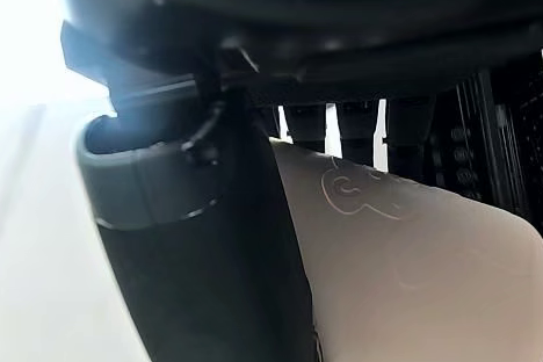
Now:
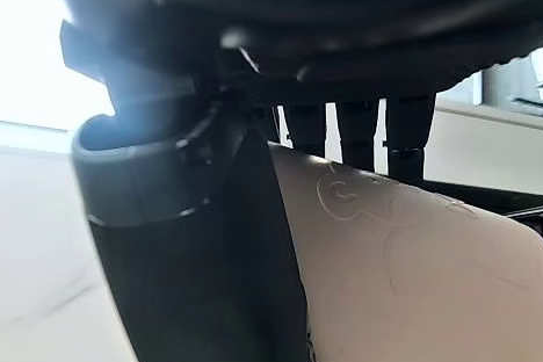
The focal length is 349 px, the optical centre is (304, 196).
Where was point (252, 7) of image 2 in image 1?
on the gripper
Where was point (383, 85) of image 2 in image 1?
on the gripper
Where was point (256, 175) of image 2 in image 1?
on the gripper
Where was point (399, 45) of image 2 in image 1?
on the gripper
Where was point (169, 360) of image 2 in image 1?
on the gripper
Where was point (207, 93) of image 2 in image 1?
on the gripper
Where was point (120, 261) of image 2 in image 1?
on the gripper
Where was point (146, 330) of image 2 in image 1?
on the gripper
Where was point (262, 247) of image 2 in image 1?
on the gripper
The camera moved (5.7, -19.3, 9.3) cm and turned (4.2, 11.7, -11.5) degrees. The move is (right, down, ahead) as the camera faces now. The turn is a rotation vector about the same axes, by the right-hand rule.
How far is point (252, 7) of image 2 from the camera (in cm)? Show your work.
Match in image 1: it moves with the camera, so can't triangulate
Depth: about 4.6 cm
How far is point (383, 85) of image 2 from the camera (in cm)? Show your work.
Match in image 1: it moves with the camera, so can't triangulate
Depth: about 6.9 cm
